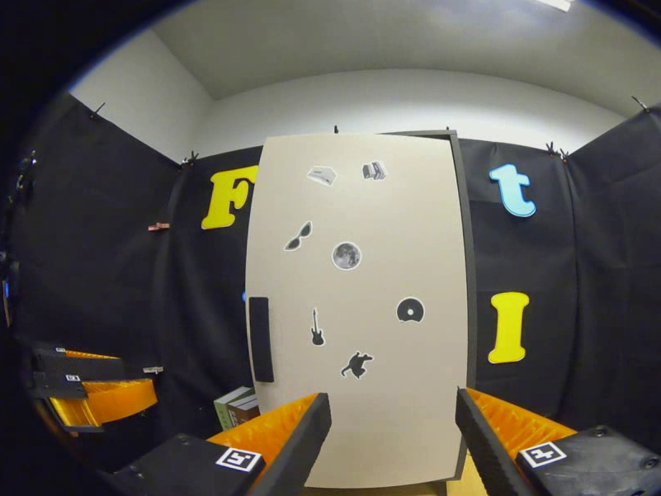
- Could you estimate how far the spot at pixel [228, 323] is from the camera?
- about 871 millimetres
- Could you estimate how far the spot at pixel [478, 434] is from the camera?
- about 75 millimetres
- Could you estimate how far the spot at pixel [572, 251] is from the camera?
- about 604 millimetres
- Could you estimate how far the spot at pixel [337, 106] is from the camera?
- about 1162 millimetres
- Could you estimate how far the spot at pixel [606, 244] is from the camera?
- about 424 millimetres
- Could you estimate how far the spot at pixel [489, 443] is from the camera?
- about 61 millimetres
